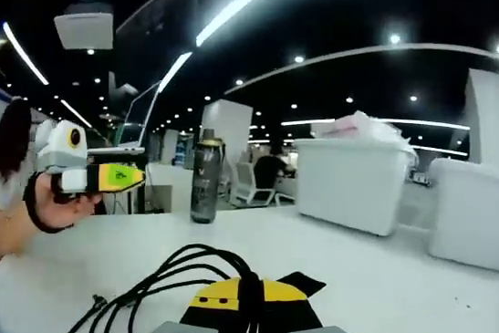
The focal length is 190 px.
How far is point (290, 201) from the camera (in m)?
2.428
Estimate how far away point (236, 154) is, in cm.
498.8
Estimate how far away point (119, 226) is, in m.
0.350
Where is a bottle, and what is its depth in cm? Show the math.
Position in the image: (207, 153)
Edge pixels: (193, 175), (219, 177)
Size in the image = sqrt((219 - 193)^2 + (177 - 175)^2) = 26 px
Real size ≈ 6.5 cm
Distance = focal length * real size / size in the image = 190 * 6.5 / 26 = 47.5 cm
